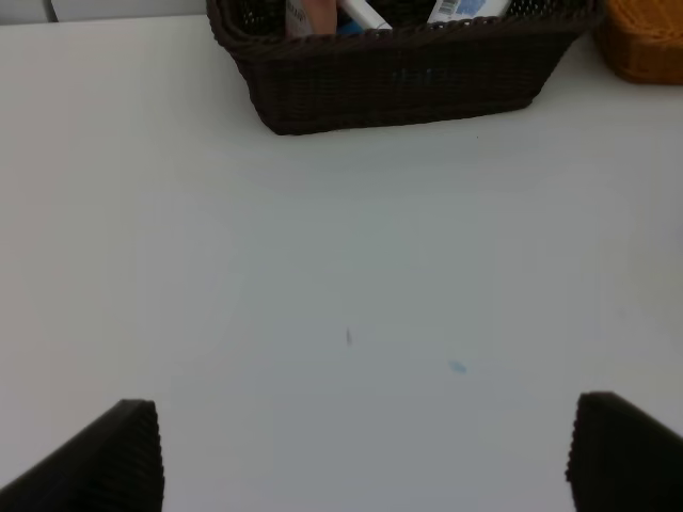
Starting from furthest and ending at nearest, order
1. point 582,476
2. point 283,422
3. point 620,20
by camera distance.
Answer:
point 620,20 → point 283,422 → point 582,476

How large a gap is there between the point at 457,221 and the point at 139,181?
0.751 ft

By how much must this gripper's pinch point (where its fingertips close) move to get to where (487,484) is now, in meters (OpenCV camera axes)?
(0.068, 0.086, 0.212)

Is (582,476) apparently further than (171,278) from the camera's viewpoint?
No

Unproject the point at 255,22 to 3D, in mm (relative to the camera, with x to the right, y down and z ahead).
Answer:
(-80, -206, 565)

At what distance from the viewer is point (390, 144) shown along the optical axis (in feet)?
1.639

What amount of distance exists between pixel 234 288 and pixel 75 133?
197mm

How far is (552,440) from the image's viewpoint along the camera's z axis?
352mm

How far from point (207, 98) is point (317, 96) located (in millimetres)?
112

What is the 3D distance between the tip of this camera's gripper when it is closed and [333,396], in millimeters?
245

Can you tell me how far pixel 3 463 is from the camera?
0.336 meters

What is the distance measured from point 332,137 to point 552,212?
17.4 centimetres

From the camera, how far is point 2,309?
0.395 m

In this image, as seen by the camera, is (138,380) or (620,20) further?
(620,20)

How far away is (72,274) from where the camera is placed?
1.358 feet

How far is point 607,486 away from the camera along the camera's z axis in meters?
0.107

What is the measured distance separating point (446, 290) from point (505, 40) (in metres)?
0.179

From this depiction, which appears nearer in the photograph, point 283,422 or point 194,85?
point 283,422

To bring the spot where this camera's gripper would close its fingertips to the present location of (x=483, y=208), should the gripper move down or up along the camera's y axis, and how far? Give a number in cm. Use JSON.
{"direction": "up", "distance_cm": 6.7}

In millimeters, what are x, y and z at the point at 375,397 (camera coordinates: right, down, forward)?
(16, 77, 364)

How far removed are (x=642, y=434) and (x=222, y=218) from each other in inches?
14.84

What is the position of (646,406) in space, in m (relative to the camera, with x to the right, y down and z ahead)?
(0.167, 0.082, 0.365)

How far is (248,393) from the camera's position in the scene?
36.4 cm

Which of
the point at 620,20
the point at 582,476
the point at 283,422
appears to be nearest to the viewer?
the point at 582,476

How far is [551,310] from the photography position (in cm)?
40.4

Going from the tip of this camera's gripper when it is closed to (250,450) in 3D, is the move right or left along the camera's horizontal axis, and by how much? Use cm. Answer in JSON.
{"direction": "left", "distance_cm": 5.5}

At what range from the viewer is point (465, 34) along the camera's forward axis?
42.6cm
